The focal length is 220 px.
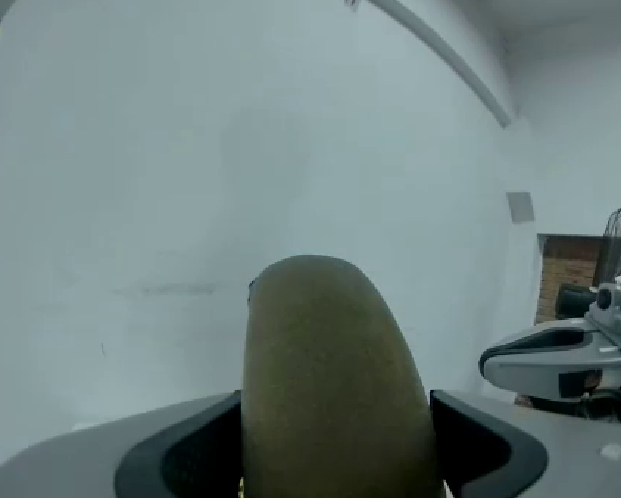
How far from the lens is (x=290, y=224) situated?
1.607 ft

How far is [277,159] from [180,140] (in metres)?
0.197

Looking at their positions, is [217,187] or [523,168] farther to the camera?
[523,168]

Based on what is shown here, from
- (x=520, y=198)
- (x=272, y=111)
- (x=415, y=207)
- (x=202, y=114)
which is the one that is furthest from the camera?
(x=520, y=198)

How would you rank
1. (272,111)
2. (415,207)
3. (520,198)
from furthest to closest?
(520,198)
(415,207)
(272,111)

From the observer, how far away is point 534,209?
974 mm

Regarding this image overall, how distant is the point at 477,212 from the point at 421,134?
47.3 cm

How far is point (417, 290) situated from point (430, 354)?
0.953 feet

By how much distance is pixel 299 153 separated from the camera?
1.639 feet

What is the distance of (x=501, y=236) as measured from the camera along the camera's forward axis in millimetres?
1000

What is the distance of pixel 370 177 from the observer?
0.585m

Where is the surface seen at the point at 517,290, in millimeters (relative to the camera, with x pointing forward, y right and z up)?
(1139, 1423, -230)

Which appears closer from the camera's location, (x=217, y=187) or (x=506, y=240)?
(x=217, y=187)

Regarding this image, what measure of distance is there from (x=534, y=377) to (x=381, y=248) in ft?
1.726

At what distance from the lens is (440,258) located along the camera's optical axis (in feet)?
2.386

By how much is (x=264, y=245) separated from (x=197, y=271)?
0.140 m

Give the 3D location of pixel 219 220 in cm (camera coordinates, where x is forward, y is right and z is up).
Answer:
(42.7, -17.5, 5.9)

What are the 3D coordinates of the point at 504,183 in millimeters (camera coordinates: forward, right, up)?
(1035, 1113, 442)

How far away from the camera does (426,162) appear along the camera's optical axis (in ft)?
2.279

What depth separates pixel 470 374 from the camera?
889 millimetres

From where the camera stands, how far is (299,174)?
500 mm

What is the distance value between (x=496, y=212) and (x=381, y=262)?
2.985 ft
